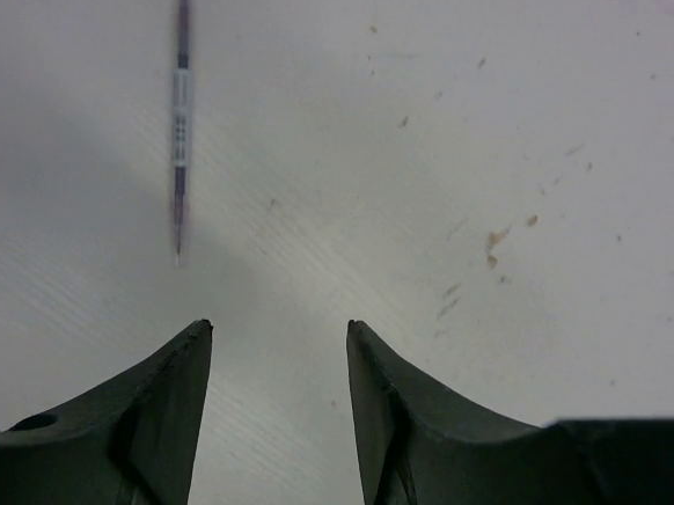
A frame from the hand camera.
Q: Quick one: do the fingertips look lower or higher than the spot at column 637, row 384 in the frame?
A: Higher
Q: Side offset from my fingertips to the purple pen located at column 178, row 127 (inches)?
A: Left 2.4in
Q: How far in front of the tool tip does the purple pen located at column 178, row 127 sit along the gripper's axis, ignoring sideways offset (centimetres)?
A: 12.7cm
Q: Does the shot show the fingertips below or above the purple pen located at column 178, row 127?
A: Below
